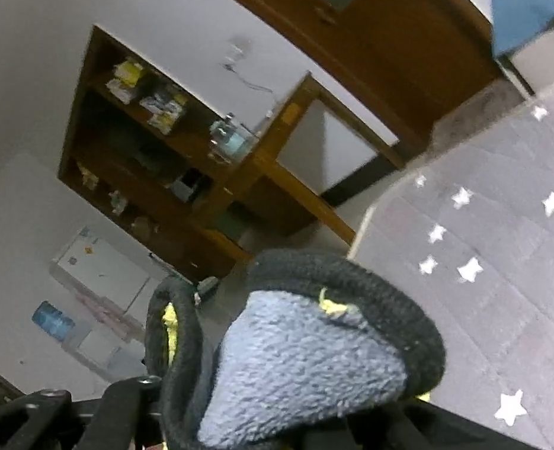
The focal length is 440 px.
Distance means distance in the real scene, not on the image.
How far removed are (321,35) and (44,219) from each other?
3289 millimetres

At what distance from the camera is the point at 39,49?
2929 mm

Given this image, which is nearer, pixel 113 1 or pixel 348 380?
pixel 348 380

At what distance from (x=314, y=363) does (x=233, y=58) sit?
104.06 inches

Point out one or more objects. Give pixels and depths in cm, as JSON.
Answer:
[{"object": "cloth", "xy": [297, 372], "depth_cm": 6.9}]

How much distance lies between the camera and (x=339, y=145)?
262.8 cm

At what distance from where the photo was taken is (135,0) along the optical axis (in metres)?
2.413

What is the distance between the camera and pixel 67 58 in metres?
2.955

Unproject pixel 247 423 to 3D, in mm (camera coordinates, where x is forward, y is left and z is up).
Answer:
(68, 4, -33)

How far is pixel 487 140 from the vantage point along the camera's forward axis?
1.452ft

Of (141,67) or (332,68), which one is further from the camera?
(141,67)

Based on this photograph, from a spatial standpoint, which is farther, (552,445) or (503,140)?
(503,140)

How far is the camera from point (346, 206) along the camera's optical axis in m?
2.618

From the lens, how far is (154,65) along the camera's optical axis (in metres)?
2.779

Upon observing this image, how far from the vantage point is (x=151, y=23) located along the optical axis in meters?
2.520

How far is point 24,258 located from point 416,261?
170.25 inches

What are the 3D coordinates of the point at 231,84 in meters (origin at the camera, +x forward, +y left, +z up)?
(2.655, 0.267, 0.883)

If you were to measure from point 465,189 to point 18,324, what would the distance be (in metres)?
4.325
